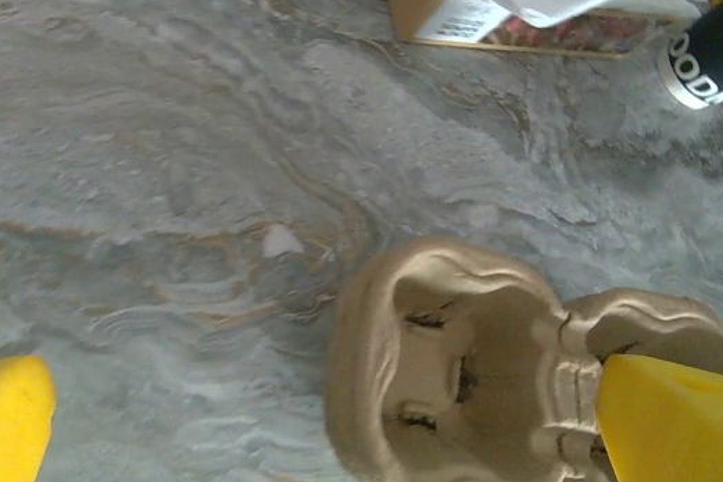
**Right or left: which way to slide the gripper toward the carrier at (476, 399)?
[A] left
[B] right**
[B]

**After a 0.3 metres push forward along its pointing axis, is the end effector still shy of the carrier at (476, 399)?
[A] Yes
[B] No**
[B]

